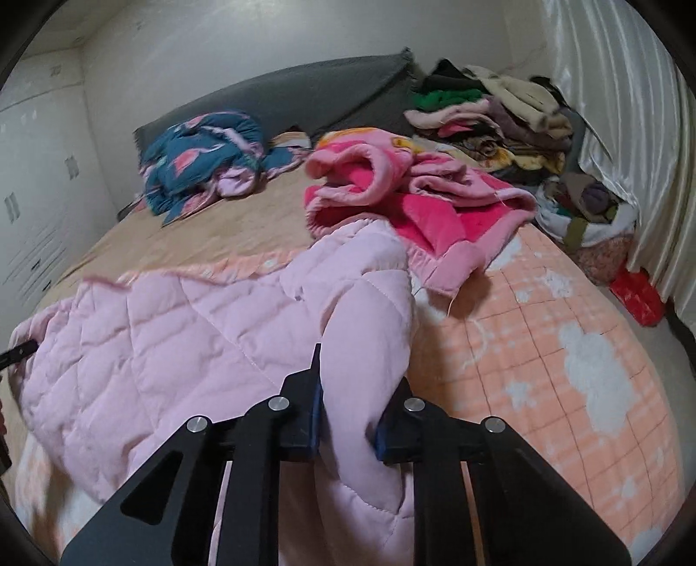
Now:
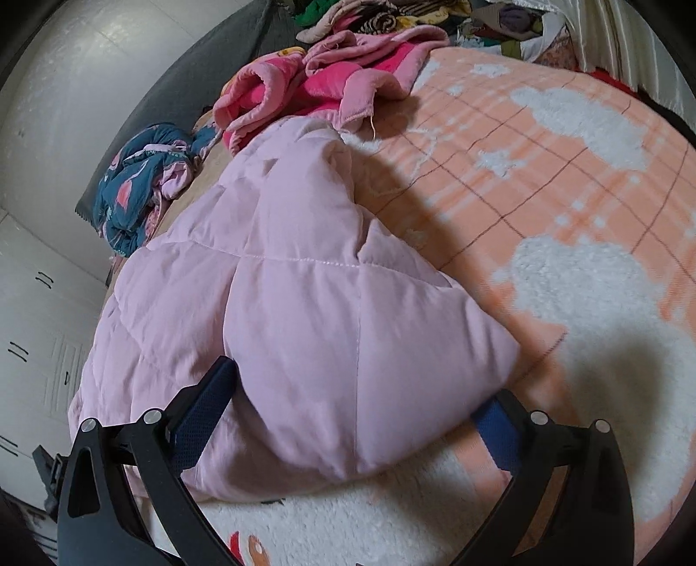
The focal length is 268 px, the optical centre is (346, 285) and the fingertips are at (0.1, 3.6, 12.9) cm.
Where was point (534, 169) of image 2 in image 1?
[539, 411]
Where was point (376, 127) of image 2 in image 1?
[451, 307]
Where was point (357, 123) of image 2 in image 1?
[437, 293]
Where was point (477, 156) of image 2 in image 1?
[508, 381]
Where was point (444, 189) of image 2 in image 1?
[473, 400]
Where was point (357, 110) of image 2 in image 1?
[446, 287]
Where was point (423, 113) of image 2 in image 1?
[489, 307]
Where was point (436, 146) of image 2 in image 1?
[485, 353]
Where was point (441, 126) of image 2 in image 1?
[496, 332]
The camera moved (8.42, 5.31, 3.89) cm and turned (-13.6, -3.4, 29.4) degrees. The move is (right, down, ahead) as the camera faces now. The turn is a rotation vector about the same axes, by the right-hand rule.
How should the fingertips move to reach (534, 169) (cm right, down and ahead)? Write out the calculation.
Same point in image 1: (539, 411)
Lens distortion: too large to triangulate
Depth ≈ 14.2 cm
Right of the camera ≈ 13.5 cm
Down from the camera ≈ -8.3 cm
From the fingertips = (right, down, depth) − fingertips = (13.5, -8.3, 14.2) − (0.1, 3.6, 12.9) = (13.4, -11.9, 1.3) cm
Between the fingers? no
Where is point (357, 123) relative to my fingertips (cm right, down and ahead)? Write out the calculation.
Same point in image 1: (437, 293)
Lens distortion: large, but it mostly cancels out here
Without the rotation = (437, 293) rotated by (13.6, 3.4, -29.4) degrees = (434, 177)
Disparity in x = 434 − 357 = 77 px
Pixels from centre = 434 − 346 = 88 px
Depth = (focal length × move right − pixels from centre × move ahead) ÷ disparity = (268 × 8.42 − 88 × 3.89) ÷ 77 = (2256.56 − 342.32) ÷ 77 = 1914.24 ÷ 77 = 24.9 cm
Right of the camera ≈ 1.2 cm
Down from the camera ≈ -17.4 cm
From the fingertips = (right, down, depth) − fingertips = (1.2, -17.4, 24.9) − (0.1, 3.6, 12.9) = (1.1, -21.0, 12.0) cm
Between the fingers? no
